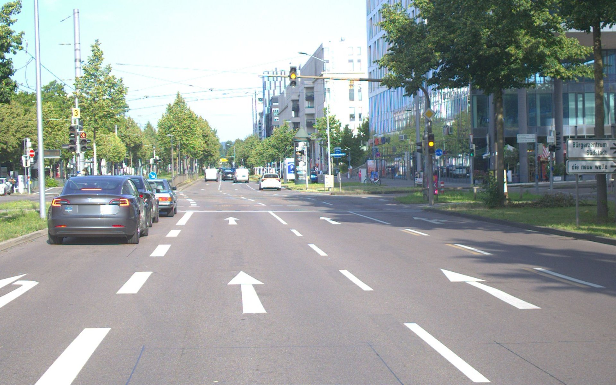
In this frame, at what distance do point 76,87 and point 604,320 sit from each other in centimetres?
4153

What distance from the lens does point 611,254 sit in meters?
21.3

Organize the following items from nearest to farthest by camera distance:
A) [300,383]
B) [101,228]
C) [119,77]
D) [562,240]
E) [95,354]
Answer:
[300,383] < [95,354] < [101,228] < [562,240] < [119,77]

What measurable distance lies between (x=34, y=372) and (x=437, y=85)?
30.7 metres

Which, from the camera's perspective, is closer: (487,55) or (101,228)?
(101,228)

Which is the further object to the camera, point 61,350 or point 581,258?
point 581,258

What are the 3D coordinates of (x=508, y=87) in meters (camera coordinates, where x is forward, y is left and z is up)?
(38.63, -7.11, 3.53)

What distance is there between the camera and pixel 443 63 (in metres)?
37.4

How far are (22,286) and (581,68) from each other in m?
27.6

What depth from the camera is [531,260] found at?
19.9 metres

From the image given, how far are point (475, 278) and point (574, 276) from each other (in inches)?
60.6

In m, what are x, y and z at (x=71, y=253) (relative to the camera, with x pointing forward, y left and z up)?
(22.00, 4.70, -1.30)

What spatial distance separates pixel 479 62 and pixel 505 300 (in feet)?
79.7

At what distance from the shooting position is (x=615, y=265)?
18606 millimetres

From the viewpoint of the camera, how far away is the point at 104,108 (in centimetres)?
4809

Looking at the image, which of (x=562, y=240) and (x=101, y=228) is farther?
(x=562, y=240)

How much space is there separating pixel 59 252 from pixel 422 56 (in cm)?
2043

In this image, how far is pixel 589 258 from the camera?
67.2 feet

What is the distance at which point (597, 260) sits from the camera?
1966 cm

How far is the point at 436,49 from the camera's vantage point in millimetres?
37985

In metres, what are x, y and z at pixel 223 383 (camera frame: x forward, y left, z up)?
(8.17, 0.61, -1.44)

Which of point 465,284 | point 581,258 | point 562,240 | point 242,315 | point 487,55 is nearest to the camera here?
point 242,315

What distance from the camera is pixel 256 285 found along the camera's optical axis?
606 inches
